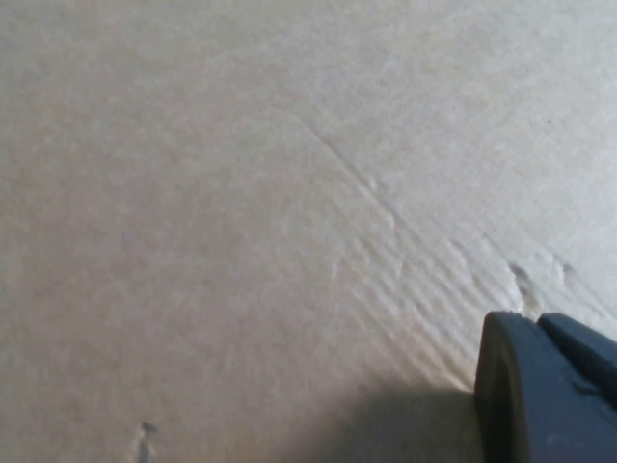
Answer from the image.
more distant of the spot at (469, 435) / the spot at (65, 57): spot at (65, 57)
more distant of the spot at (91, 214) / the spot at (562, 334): spot at (91, 214)
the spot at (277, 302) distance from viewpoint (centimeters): 13.1
